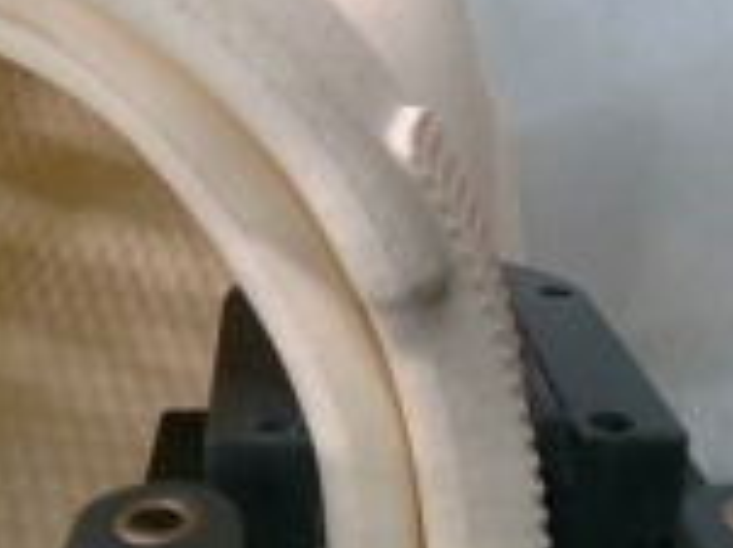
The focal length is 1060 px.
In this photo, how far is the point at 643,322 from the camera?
417 millimetres

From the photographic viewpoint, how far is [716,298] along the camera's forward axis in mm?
399

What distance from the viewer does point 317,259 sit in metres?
0.073

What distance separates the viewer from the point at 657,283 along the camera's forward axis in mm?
420

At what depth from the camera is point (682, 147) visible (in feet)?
1.420

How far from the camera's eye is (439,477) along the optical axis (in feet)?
0.235

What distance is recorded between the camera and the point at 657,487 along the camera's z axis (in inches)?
2.99

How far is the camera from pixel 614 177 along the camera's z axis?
1.492 feet
